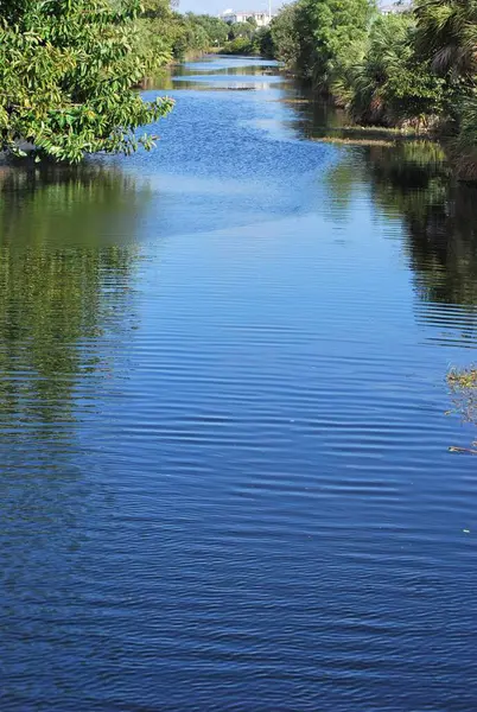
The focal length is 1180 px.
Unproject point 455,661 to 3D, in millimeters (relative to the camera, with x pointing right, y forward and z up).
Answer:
(1236, 6723, -1744)

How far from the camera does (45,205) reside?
2658 cm

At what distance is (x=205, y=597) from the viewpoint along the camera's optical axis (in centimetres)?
748

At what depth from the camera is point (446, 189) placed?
105ft

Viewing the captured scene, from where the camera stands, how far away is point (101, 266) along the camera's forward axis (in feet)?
63.6

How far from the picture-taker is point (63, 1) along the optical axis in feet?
43.0

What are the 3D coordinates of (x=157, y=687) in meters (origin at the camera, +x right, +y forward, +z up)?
(-0.44, 6.39, -1.80)

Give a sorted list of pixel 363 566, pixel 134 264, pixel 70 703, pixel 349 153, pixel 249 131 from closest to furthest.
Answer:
pixel 70 703 < pixel 363 566 < pixel 134 264 < pixel 349 153 < pixel 249 131

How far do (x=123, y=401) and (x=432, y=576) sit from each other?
183 inches

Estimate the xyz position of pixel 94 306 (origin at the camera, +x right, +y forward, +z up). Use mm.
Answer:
(-2001, 16344, 683)

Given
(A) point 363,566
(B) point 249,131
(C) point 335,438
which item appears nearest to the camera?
(A) point 363,566

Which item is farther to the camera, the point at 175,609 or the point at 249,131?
the point at 249,131

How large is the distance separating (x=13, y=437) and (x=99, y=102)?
502 cm

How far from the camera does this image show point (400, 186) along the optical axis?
105 feet

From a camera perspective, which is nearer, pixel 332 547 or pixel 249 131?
pixel 332 547

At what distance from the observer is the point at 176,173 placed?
3447 centimetres

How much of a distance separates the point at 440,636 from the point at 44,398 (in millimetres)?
5904

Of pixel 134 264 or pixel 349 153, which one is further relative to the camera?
pixel 349 153

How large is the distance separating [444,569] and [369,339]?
6805 mm

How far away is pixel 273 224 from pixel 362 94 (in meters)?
30.4

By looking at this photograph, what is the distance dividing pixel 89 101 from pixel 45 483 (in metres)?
6.11

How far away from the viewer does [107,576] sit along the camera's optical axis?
773cm

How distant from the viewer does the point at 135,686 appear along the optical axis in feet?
21.0
